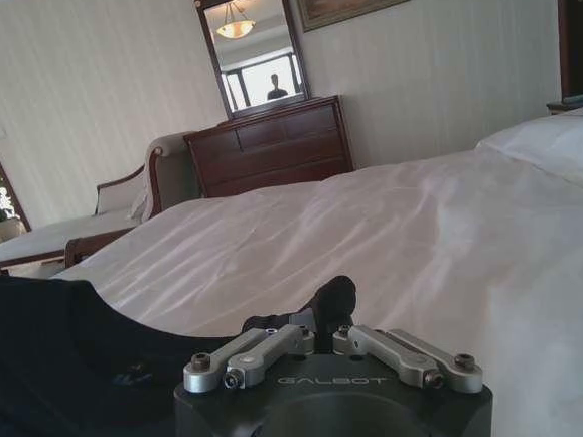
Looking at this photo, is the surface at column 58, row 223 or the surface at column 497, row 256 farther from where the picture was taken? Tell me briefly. That's the surface at column 58, row 223.
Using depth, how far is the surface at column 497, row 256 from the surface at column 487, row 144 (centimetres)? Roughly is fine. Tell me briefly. About 83cm.
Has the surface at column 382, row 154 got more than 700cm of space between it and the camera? No.
